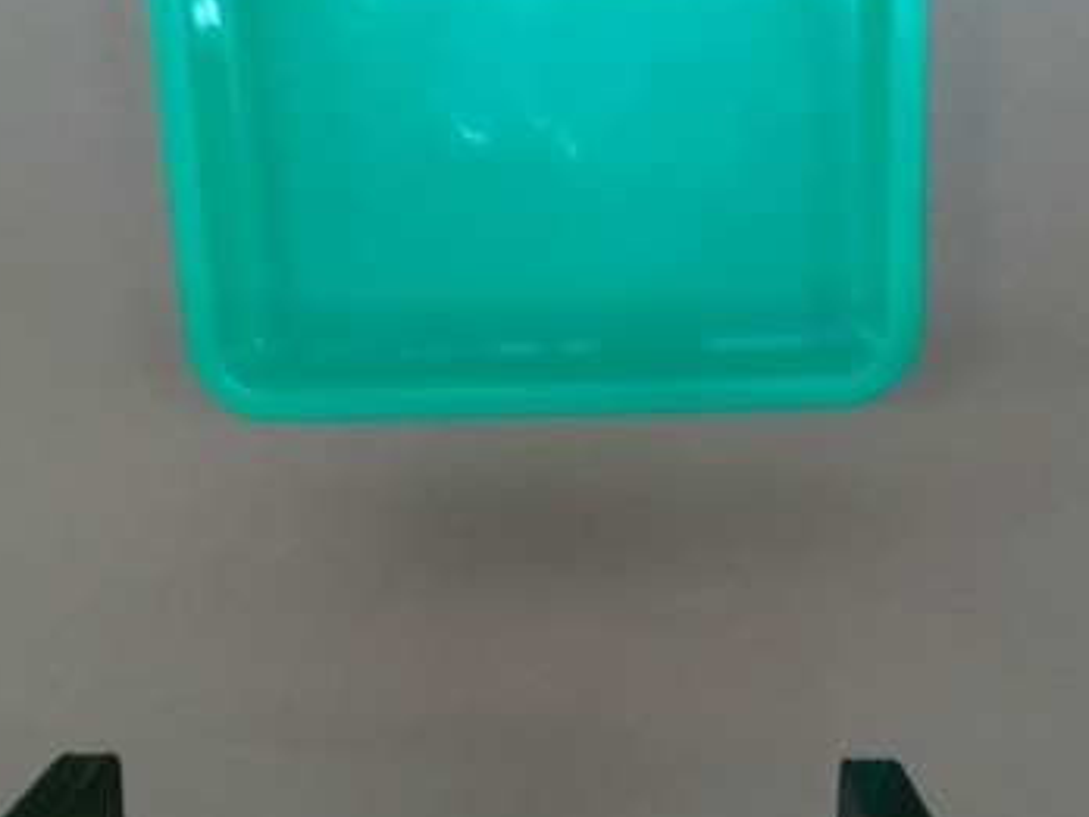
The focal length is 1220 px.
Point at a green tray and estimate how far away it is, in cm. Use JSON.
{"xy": [546, 86], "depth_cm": 55.2}
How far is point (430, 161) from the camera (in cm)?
56.2
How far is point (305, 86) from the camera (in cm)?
55.9
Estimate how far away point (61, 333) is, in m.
0.59
